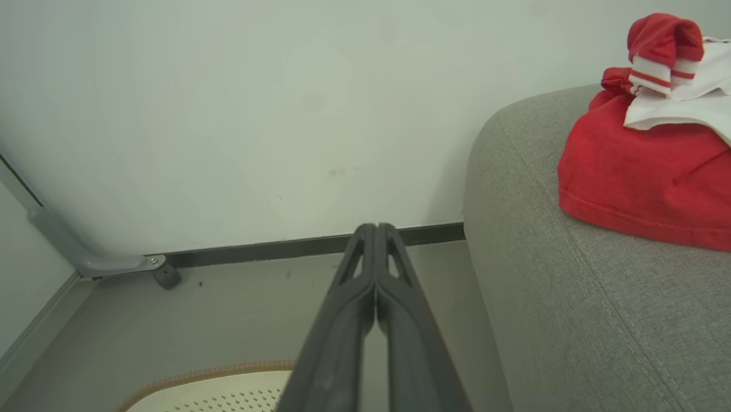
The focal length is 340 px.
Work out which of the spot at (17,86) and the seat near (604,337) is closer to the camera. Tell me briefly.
The seat near (604,337), I think.

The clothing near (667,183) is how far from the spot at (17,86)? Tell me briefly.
Best guess: 90.9 cm.

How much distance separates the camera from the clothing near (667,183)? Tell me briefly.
I'd say 20.0 cm.

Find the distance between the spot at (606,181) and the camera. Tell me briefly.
It's roughly 23.5 cm from the lens.

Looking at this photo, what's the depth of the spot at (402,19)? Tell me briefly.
49.4 cm or so.

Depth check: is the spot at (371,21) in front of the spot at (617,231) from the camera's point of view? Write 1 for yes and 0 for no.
0

